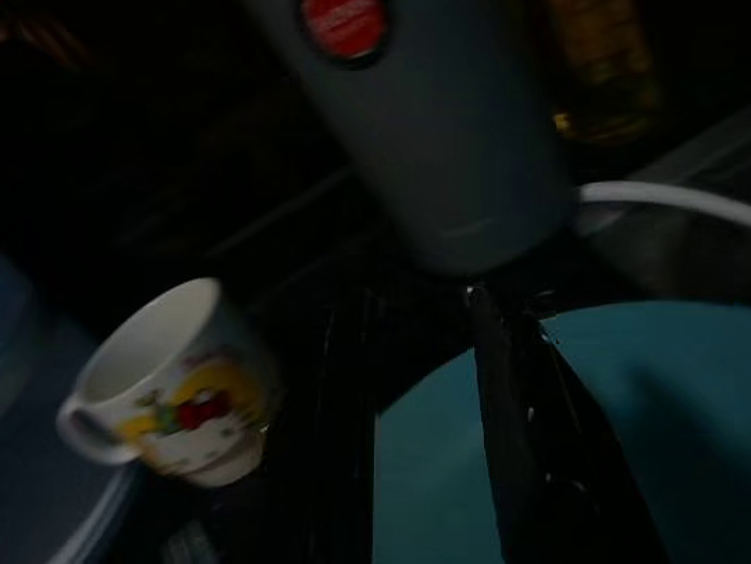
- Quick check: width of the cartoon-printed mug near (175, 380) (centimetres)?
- Around 11.4 centimetres across.
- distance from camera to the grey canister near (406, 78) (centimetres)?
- It's about 26.2 centimetres away.
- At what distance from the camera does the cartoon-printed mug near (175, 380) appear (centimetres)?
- The camera is 25.9 centimetres from the cartoon-printed mug near (175, 380).
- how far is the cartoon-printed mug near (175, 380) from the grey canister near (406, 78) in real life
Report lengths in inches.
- Straight line: 6.9 inches.
